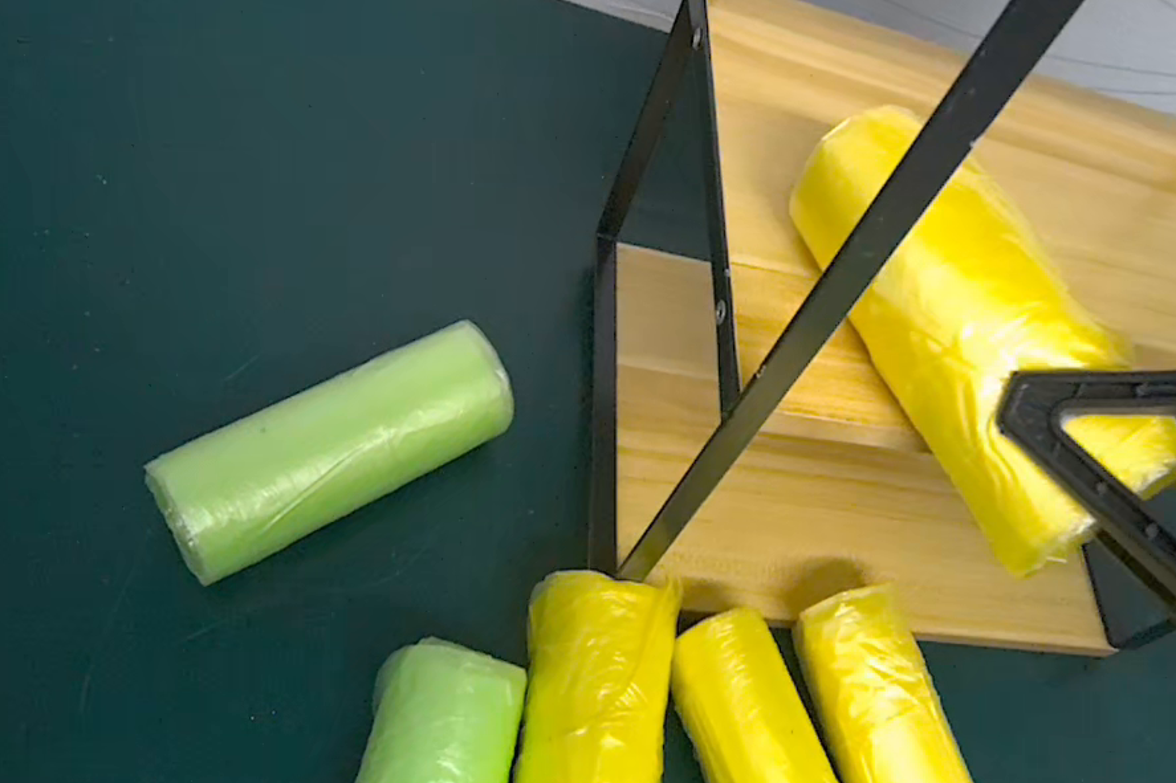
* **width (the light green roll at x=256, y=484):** 0.048 m
